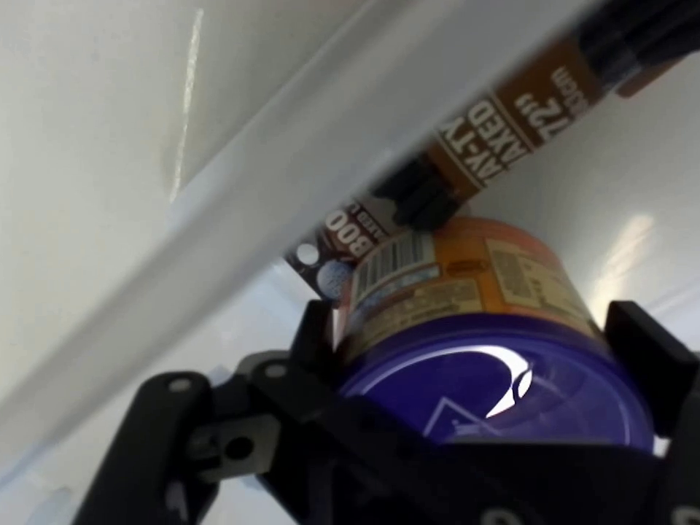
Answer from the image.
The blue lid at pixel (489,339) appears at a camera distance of 11.9 cm.
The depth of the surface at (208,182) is 20.3 cm.
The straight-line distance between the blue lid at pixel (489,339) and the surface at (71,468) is 26.2 cm.
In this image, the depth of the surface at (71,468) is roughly 28.7 cm.
